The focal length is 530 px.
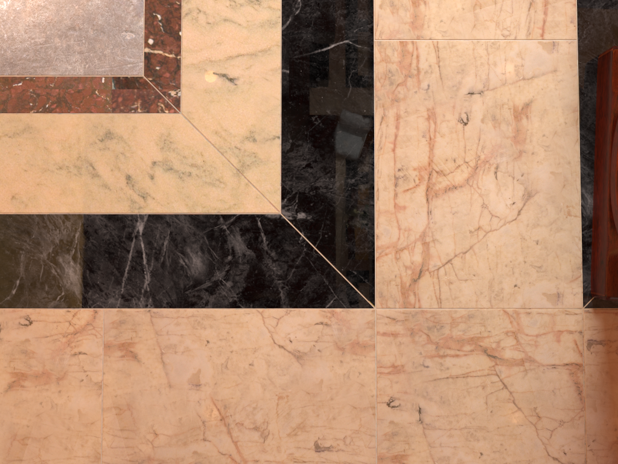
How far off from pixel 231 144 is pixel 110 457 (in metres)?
0.80

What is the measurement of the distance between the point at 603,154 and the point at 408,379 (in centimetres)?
71

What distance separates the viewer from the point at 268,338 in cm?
129

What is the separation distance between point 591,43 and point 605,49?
4 centimetres

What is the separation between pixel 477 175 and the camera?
130cm

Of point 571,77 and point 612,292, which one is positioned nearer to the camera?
point 612,292

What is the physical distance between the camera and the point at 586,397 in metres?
1.28

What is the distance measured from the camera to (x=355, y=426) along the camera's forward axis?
4.20 ft

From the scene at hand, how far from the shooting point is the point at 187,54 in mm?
1315

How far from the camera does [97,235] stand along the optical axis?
51.1 inches

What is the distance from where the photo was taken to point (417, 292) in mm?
1292

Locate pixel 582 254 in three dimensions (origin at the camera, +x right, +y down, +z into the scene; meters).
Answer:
(0.66, 0.11, 1.30)

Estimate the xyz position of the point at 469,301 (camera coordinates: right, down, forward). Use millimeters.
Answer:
(387, 219, 1292)

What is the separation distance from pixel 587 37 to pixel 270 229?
91 cm

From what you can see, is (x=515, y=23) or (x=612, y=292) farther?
(x=515, y=23)

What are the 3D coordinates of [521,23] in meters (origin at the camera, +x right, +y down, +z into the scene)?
(0.52, -0.46, 1.32)

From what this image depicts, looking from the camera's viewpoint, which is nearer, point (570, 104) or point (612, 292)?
point (612, 292)

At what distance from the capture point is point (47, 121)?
1.31m

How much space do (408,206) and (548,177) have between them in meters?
0.35

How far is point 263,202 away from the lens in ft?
4.27

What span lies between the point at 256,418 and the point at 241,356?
0.50 ft
